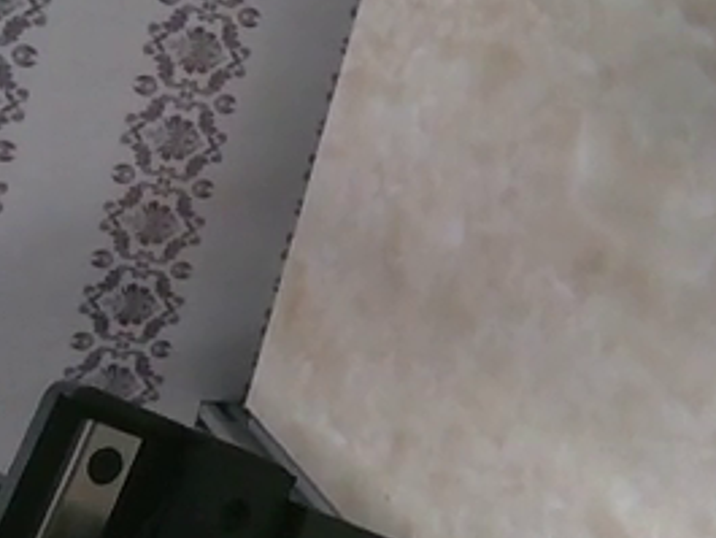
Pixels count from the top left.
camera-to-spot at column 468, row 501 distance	51 cm
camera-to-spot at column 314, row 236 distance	68 cm
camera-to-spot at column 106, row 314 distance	73 cm
